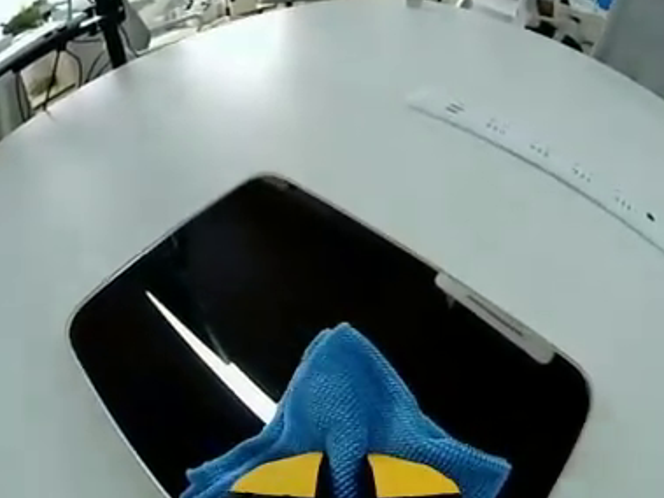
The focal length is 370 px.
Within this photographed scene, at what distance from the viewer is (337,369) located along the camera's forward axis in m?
0.13

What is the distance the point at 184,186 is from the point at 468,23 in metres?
0.71

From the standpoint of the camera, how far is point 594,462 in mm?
122

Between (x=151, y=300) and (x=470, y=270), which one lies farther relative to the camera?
(x=470, y=270)

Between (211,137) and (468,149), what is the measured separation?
0.22 metres

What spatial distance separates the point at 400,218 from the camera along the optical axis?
0.746 feet

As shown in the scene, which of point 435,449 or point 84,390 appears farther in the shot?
point 84,390

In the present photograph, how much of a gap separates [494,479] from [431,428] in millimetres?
31

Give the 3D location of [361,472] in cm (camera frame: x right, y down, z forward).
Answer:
(1.0, 6.9, 10.0)

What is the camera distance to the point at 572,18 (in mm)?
1903

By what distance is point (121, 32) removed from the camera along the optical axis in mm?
616

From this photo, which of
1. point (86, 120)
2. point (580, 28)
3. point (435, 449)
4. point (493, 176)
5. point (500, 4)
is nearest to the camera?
point (435, 449)

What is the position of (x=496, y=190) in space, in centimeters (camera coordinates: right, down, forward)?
(12.0, -4.5, 25.0)

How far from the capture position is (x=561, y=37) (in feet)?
5.94

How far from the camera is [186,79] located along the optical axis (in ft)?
1.33

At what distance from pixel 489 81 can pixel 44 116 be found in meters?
0.62

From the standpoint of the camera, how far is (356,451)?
105mm

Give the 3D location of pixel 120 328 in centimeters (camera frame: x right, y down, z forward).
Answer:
(-11.1, 3.9, 16.8)

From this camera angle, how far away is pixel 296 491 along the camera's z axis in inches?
3.15

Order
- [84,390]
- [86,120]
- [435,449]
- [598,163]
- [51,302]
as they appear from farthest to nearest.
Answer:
[86,120] > [598,163] > [51,302] > [84,390] > [435,449]

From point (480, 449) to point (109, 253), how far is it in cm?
23.8

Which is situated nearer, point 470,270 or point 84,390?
point 84,390

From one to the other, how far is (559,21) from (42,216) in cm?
283.3
